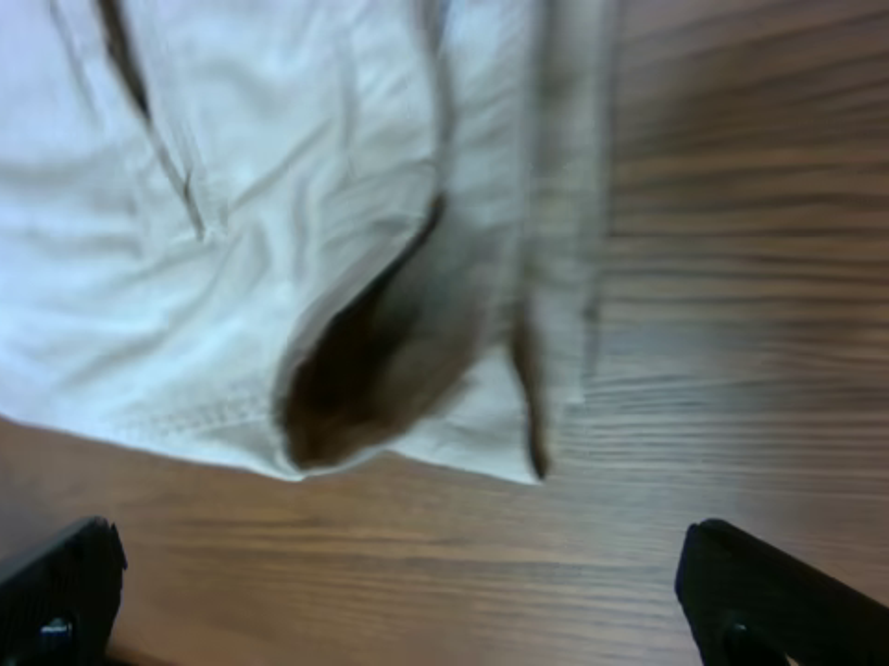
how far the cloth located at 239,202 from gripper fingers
Around 17.0 centimetres
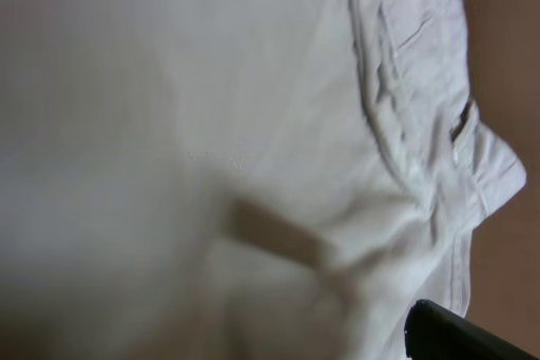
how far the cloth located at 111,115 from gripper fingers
Around 7.0 centimetres
